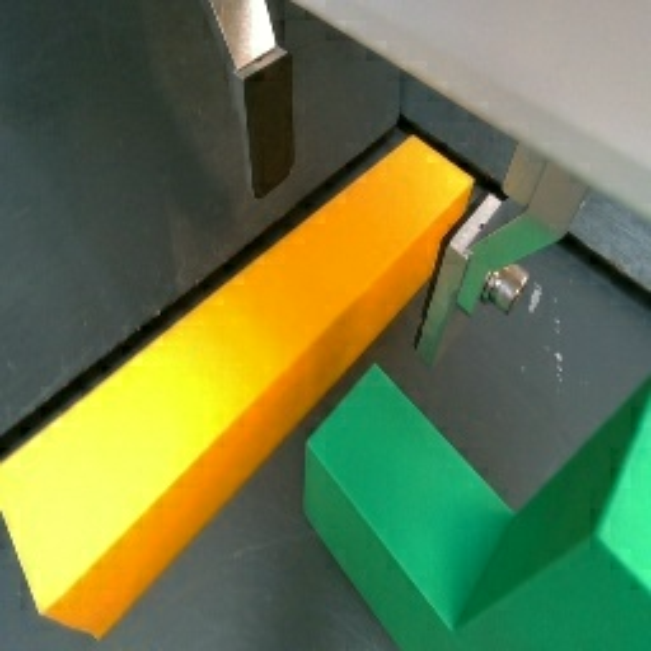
Question: Depth estimate for point (548, 616), please. Measure in cm. Digits only.
Answer: 6.2

Question: dist point (44, 527) to point (174, 352) in cm? Digits only.
Answer: 5.1

Question: Now find how far point (349, 49) is from point (184, 245). Measure in cm. Digits only.
Answer: 13.5

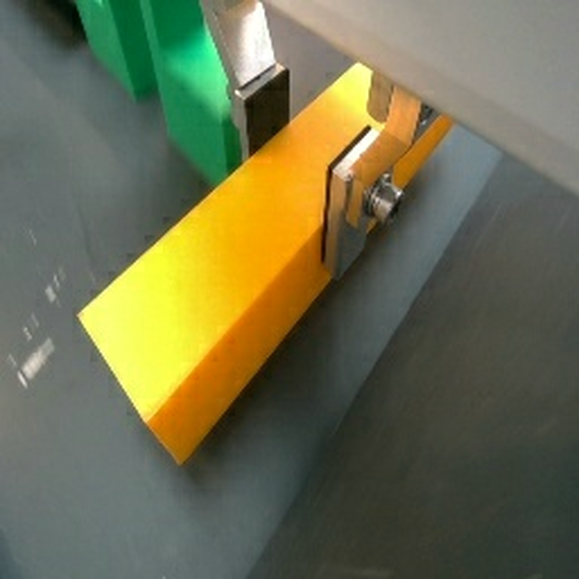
Question: Depth estimate for point (177, 277), please. Measure in cm. Digits only.
Answer: 12.6

Question: dist point (98, 383) to point (46, 28) in cm? Digits only.
Answer: 24.1

Question: Now find how far point (301, 478) is from point (211, 200). Measure in cm. Digits only.
Answer: 9.1

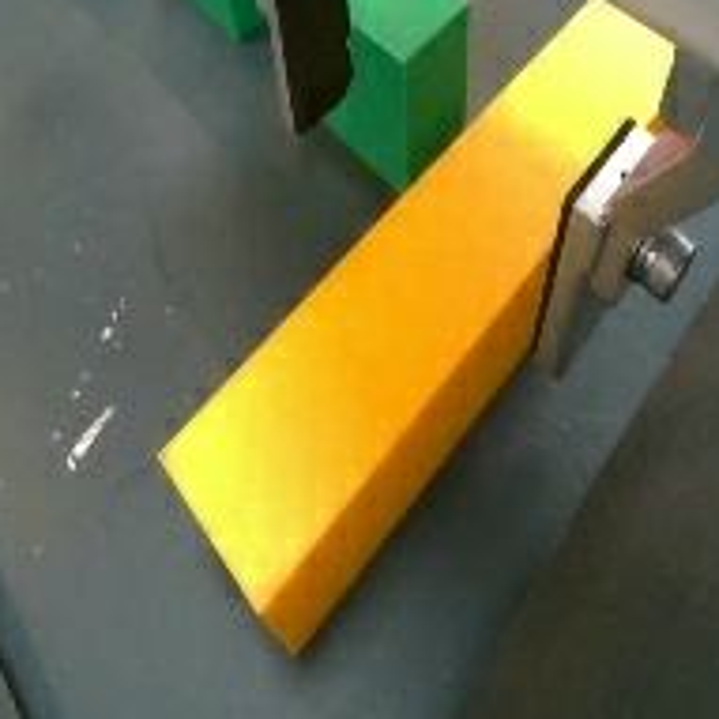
Question: Depth estimate for point (487, 280), please. Measure in cm. Digits only.
Answer: 14.4

Question: dist point (521, 713) to point (487, 280) in cm? Digits only.
Answer: 7.3

Question: Now find how far point (664, 77) is from point (220, 483). Measure in cm. Digits only.
Answer: 15.2

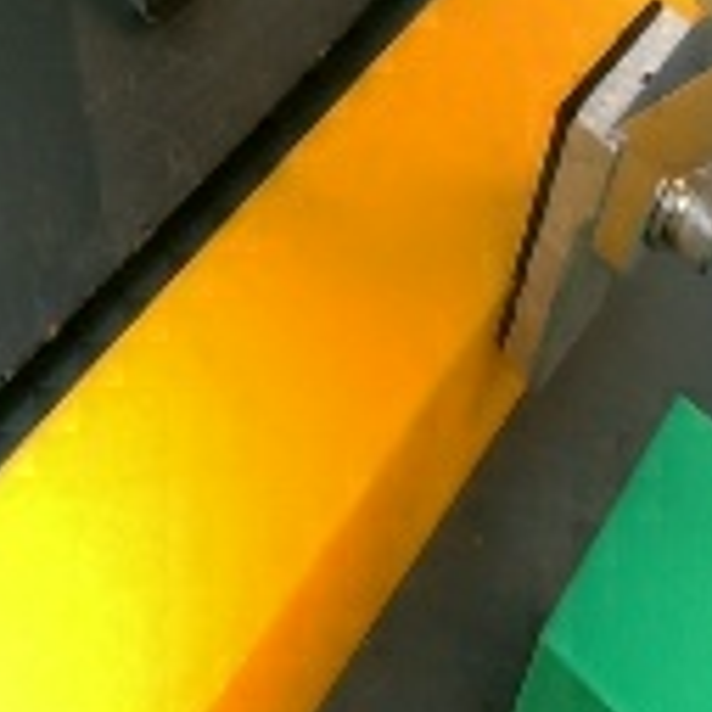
Question: Depth estimate for point (271, 333), please. Measure in cm. Digits only.
Answer: 12.1

Question: dist point (406, 131) to point (613, 462) in cm? Digits only.
Answer: 5.6

Question: Now find how far point (372, 697) is from point (372, 552). Measure in cm. Digits only.
Answer: 2.2

